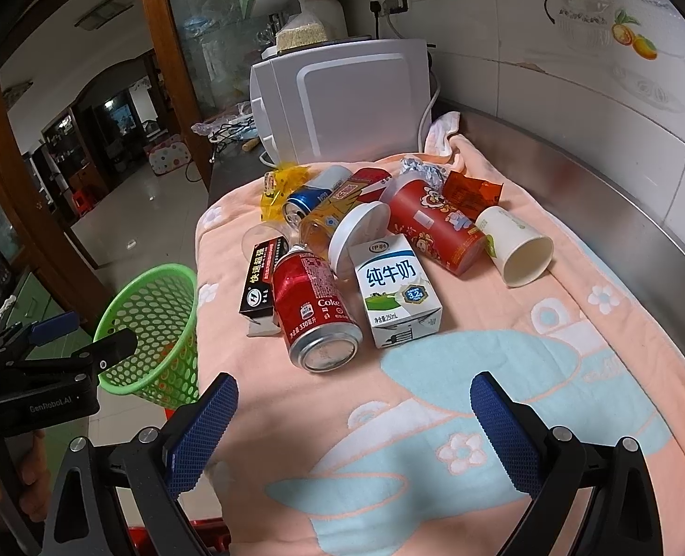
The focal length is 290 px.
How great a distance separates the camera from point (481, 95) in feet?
1.28

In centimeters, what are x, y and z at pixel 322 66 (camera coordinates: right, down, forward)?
(-3.3, -32.3, 34.9)

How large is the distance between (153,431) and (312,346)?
15.4cm

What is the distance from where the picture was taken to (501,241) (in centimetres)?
26.7

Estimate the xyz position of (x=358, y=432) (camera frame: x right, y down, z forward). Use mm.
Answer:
(12, 126, 211)

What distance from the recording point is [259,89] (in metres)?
0.35

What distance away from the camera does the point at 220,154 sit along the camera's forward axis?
80.5 cm

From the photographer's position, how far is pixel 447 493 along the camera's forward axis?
161 mm

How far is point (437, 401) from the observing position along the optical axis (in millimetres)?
217

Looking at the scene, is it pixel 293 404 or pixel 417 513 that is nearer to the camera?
pixel 417 513

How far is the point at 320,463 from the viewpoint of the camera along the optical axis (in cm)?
19.5

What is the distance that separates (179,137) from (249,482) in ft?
15.07

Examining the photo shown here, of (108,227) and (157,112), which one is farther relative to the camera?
(157,112)

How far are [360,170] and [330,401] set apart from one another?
29.7 centimetres

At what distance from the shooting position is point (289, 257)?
27.9cm

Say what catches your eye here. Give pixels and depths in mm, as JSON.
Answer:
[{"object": "milk carton", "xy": [396, 294], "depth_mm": 251}]

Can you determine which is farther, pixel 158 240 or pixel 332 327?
pixel 158 240

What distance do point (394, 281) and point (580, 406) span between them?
221 millimetres
